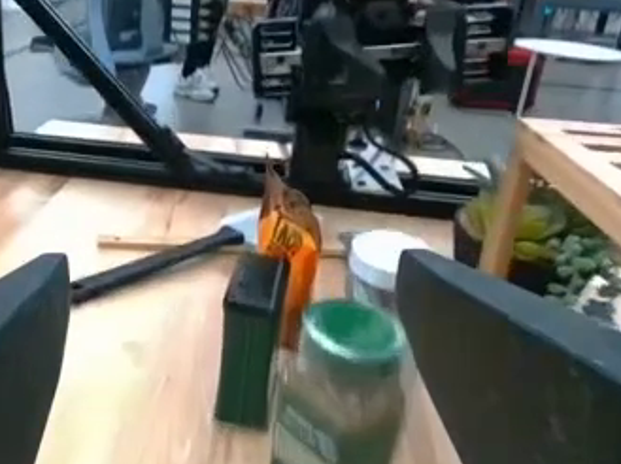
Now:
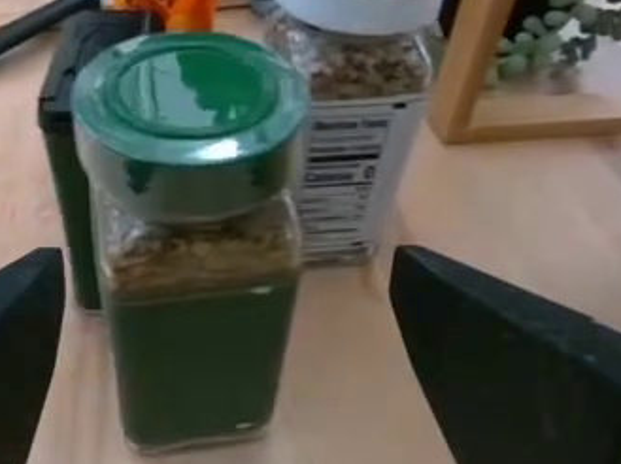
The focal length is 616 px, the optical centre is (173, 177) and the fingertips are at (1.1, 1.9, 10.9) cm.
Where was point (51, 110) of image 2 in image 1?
[231, 301]
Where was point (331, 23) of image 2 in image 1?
[373, 283]
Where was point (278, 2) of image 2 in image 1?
[351, 268]
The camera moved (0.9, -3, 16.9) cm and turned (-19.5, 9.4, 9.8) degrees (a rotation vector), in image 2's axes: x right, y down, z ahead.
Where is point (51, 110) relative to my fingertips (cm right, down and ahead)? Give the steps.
Match in image 1: (231, 301)
Lens distortion: small
Corrected for the turn = (231, 301) rotated by (19.5, -9.4, -9.8) degrees = (131, 87)
Shift in x = 131 − 51 = 80 px
Pixels from centre = 131 − 173 = -42 px
Depth = (focal length × move right − pixels from centre × move ahead) ÷ shift = (616 × 0.9 − (-42) × 16.9) ÷ 80 = (554.4 − (-709.8)) ÷ 80 = 1264.2 ÷ 80 = 15.8 cm
Right of the camera = (x − centre x) × depth ÷ focal length = (51 − 173) × 15.8 ÷ 616 = -3.1 cm
Down from the camera = (y − centre y) × depth ÷ focal length = (110 − 177) × 15.8 ÷ 616 = -1.7 cm
From the fingertips = (right, down, depth) − fingertips = (-3.1, -1.7, 15.8) − (1.1, 1.9, 10.9) = (-4.2, -3.6, 4.9) cm
Is that point where the fingertips would close? no
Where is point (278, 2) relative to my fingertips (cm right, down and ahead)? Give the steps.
Match in image 1: (351, 268)
Lens distortion: small
Corrected for the turn = (351, 268) rotated by (19.5, -9.4, -9.8) degrees = (242, 34)
Shift in x = 242 − 278 = -36 px
Pixels from centre = 242 − 173 = 69 px
Depth = (focal length × move right − pixels from centre × move ahead) ÷ shift = (616 × 0.9 − 69 × 16.9) ÷ (-36) = (554.4 − 1166.1) ÷ (-36) = -611.7 ÷ (-36) = 17.0 cm
Right of the camera = (x − centre x) × depth ÷ focal length = (278 − 173) × 17.0 ÷ 616 = 2.9 cm
Down from the camera = (y − centre y) × depth ÷ focal length = (2 − 177) × 17.0 ÷ 616 = -4.8 cm
From the fingertips = (right, down, depth) − fingertips = (2.9, -4.8, 17.0) − (1.1, 1.9, 10.9) = (1.8, -6.7, 6.1) cm
Is that point where the fingertips would close? no
